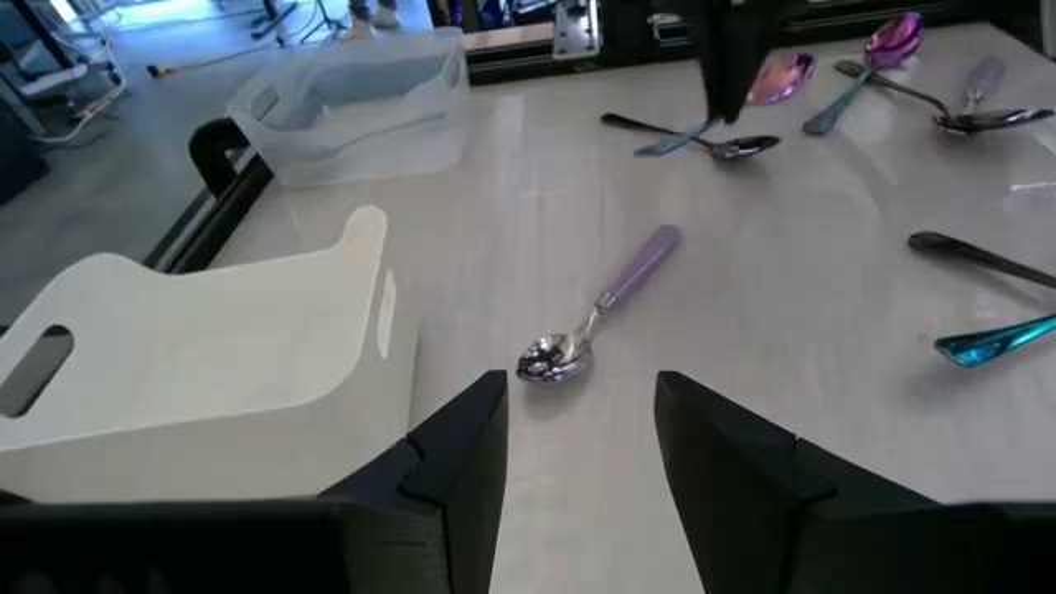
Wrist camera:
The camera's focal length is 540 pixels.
[request] If the only one of the teal handle near [969, 348] and the black spoon near [735, 149] left unmoved is the one nearest the lens, is the black spoon near [735, 149] left unmoved?
Options: no | yes
[reply] no
[request] Drawing a vertical divider line midway between the silver spoon near [558, 355] and the black spoon near [735, 149], which side of it is the silver spoon near [558, 355] on, right or left?
Options: left | right
[reply] left
[request] Someone behind the camera is looking at the teal handle near [969, 348]. Which way should they turn their head to see the black spoon near [735, 149], right or left?
Options: left | right
[reply] left
[request] Mirror the photo across its vertical centre line. From the silver spoon near [558, 355], which way is the teal handle near [969, 348] now, left or right?
Options: left | right
[reply] left
[request] Reading the image line by line, starting at the top like a page of text, which of the teal handle near [969, 348] or the black spoon near [735, 149] comes later?
Options: the teal handle | the black spoon
[reply] the teal handle
